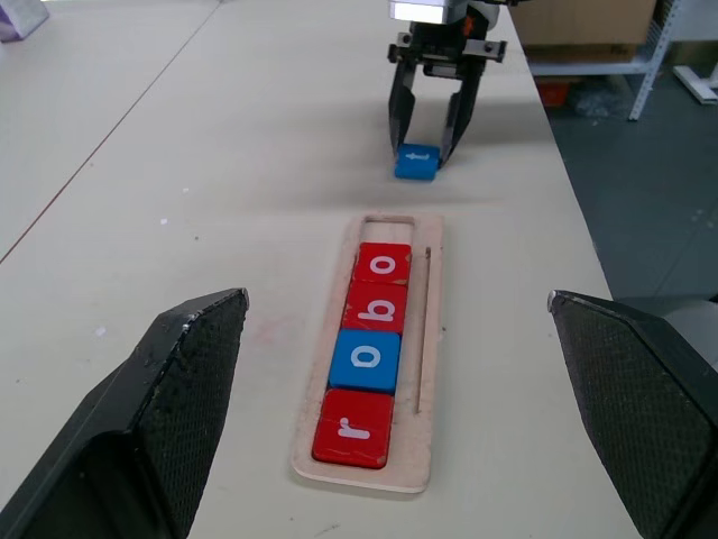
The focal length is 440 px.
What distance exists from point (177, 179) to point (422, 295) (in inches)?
8.02

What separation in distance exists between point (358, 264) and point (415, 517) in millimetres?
130

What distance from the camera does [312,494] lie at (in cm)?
17.5

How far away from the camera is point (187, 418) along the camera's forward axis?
7.1cm

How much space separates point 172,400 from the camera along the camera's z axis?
0.217 ft

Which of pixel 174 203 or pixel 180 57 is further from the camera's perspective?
pixel 180 57

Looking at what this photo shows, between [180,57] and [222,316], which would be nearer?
[222,316]

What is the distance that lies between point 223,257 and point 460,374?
0.153 m

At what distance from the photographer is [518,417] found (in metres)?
0.194

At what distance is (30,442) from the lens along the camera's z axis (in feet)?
0.632

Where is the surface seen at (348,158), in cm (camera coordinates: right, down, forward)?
(-0.7, -8.6, 33.2)

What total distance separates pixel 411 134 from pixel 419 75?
98mm

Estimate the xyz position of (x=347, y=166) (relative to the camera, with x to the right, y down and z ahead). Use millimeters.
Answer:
(-8, -79, 326)

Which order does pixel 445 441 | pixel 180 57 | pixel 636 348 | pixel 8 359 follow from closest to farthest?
1. pixel 636 348
2. pixel 445 441
3. pixel 8 359
4. pixel 180 57

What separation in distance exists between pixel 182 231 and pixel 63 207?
0.323 feet

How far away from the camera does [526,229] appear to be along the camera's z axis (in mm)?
274

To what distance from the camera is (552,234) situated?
270 millimetres

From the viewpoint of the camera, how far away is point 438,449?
0.612 ft

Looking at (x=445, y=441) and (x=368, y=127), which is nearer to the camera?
(x=445, y=441)

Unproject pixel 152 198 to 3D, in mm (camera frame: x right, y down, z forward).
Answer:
(-145, -53, 308)

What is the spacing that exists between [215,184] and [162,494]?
279 millimetres

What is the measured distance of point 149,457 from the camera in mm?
61

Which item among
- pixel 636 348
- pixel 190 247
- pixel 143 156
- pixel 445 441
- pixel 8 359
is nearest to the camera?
pixel 636 348
